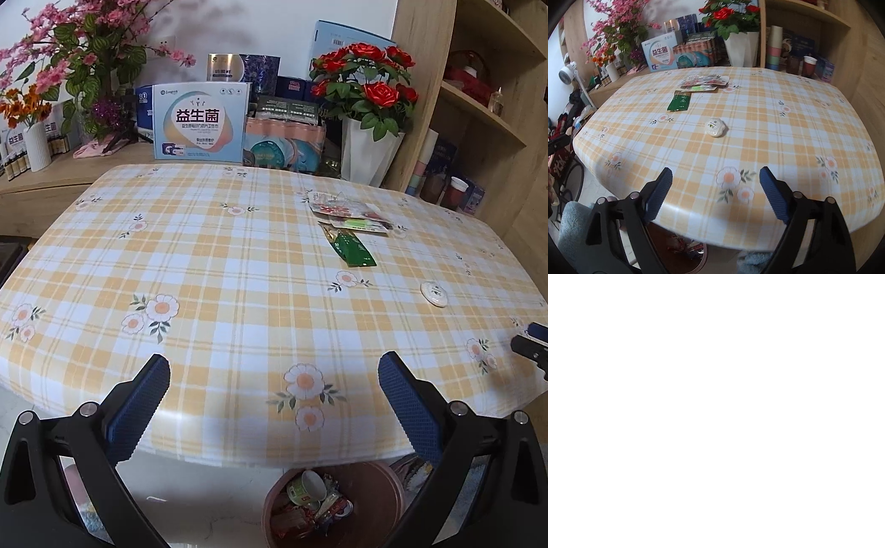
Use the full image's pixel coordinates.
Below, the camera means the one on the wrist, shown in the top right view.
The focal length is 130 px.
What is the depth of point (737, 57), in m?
0.513
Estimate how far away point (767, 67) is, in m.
0.511
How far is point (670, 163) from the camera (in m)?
0.228
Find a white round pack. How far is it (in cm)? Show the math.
Pixel: (715, 127)
Opposite edges: (706, 121), (723, 132)
Size in the image = √((723 − 706)² + (132 − 121)²) = 20 px
Real size ≈ 4.3 cm
Depth = focal length × real size / size in the image = 130 × 4.3 / 20 = 27.9 cm
